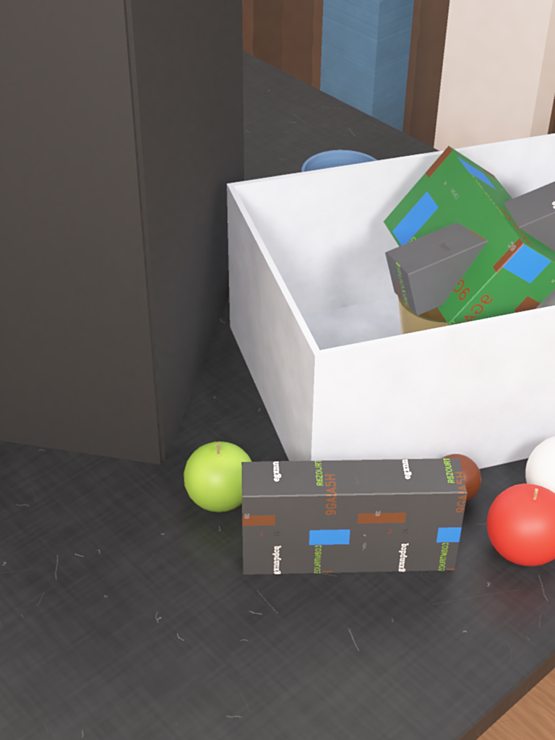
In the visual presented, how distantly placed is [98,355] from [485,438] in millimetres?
342

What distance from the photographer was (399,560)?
3.096 feet

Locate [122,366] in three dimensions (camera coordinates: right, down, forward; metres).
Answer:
(-0.130, -0.003, 0.975)

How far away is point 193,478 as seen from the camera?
973 mm

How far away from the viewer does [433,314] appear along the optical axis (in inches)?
45.40

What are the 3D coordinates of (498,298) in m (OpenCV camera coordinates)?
(0.190, -0.062, 1.003)

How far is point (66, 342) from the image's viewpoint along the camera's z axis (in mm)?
970

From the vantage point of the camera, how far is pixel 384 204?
1147mm

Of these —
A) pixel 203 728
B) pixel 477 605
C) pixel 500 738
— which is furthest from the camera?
pixel 500 738

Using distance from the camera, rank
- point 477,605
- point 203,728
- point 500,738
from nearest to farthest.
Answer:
point 203,728, point 477,605, point 500,738

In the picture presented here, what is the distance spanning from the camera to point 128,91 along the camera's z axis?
80.6 cm

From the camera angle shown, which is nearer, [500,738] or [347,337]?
[347,337]

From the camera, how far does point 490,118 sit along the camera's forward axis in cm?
239.8

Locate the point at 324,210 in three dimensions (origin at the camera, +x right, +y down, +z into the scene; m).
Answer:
(0.046, -0.155, 1.131)

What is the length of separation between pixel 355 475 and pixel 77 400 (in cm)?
26.3

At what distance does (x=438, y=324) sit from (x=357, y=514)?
242mm

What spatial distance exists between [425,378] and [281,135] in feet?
2.090

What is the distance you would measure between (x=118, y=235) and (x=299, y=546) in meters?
0.283

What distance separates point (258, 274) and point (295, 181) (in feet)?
0.399

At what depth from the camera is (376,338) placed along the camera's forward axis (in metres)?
1.178

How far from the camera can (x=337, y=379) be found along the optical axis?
0.919 metres

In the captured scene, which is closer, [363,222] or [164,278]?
[164,278]
